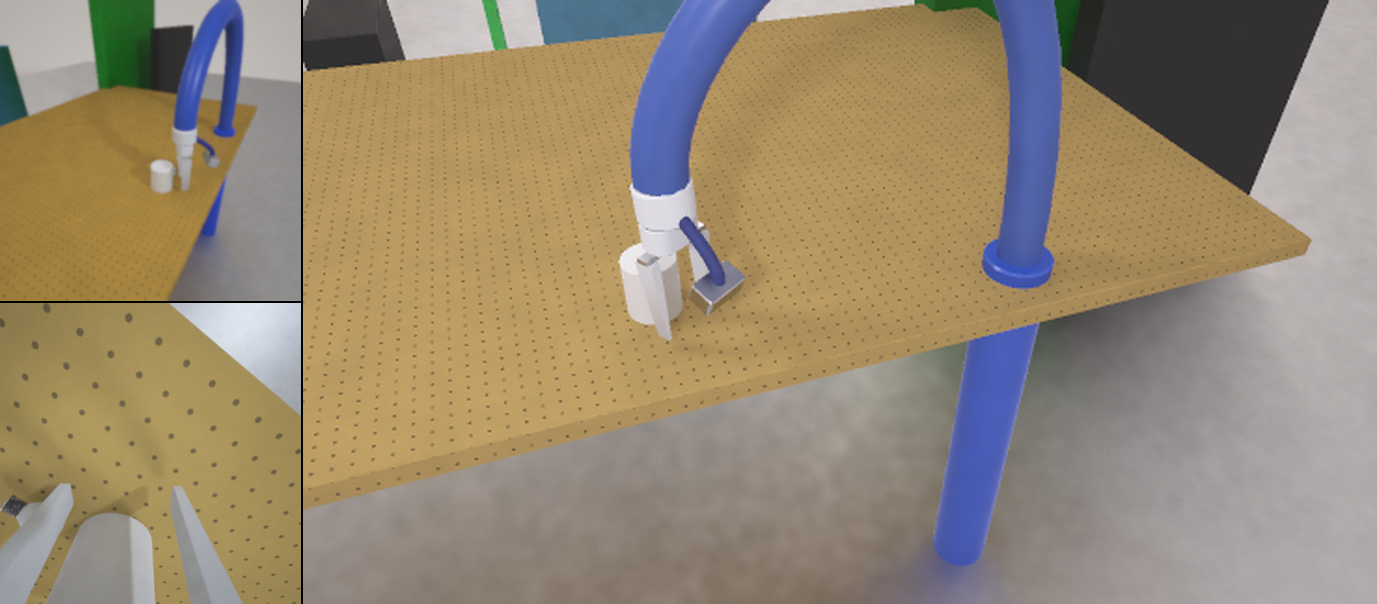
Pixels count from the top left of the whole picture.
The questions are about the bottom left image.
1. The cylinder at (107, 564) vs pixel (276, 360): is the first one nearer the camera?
yes
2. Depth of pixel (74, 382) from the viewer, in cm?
8.4 centimeters
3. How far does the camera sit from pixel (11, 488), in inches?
4.3 inches
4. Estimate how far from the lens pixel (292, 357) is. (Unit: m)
0.648 meters
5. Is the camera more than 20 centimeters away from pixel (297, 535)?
no
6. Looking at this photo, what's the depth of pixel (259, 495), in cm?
12.0 centimeters
